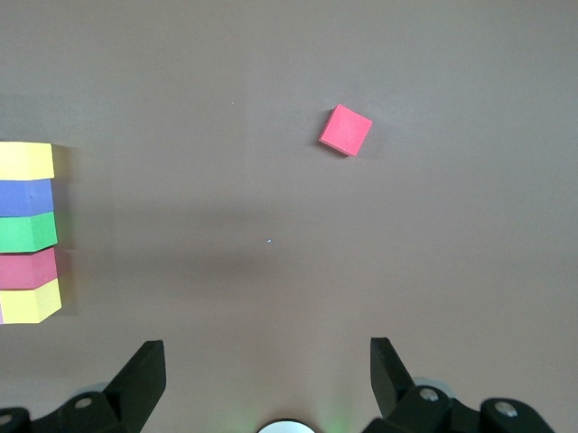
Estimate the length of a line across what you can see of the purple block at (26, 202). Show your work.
True size: about 5.7 cm
Opposite edges: (26, 181), (26, 216)
Apparent size = 216 - 181 = 35 px
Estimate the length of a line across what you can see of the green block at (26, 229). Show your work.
True size: about 5.8 cm
Opposite edges: (25, 216), (29, 251)
Apparent size = sqrt((29 - 25)^2 + (251 - 216)^2) = 35 px
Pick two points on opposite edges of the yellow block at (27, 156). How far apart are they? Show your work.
True size: about 5.9 cm
Opposite edges: (27, 142), (27, 179)
Apparent size = 179 - 142 = 37 px
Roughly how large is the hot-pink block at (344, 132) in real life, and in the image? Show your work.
True size: about 6.1 cm
Opposite edges: (336, 148), (354, 113)
Apparent size = sqrt((354 - 336)^2 + (148 - 113)^2) = 39 px
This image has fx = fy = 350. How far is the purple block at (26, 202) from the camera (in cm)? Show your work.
Distance = focal length * true size / apparent size = 350 * 5.7 / 35 = 57.0 cm
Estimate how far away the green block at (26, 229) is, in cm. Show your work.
Distance = focal length * true size / apparent size = 350 * 5.8 / 35 = 58.0 cm
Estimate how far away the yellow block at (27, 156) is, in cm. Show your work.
Distance = focal length * true size / apparent size = 350 * 5.9 / 37 = 55.8 cm
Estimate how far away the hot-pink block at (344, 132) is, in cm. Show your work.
Distance = focal length * true size / apparent size = 350 * 6.1 / 39 = 54.7 cm
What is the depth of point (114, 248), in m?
0.638
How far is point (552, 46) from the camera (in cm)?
57.2
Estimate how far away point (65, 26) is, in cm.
57.0
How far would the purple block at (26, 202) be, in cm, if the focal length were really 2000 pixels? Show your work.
Distance = focal length * true size / apparent size = 2000 * 5.7 / 35 = 325.7 cm
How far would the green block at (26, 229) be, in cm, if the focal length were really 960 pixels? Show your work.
Distance = focal length * true size / apparent size = 960 * 5.8 / 35 = 159.1 cm
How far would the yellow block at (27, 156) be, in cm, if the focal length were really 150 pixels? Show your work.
Distance = focal length * true size / apparent size = 150 * 5.9 / 37 = 23.9 cm
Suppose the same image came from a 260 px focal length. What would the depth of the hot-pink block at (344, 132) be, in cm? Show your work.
Distance = focal length * true size / apparent size = 260 * 6.1 / 39 = 40.7 cm
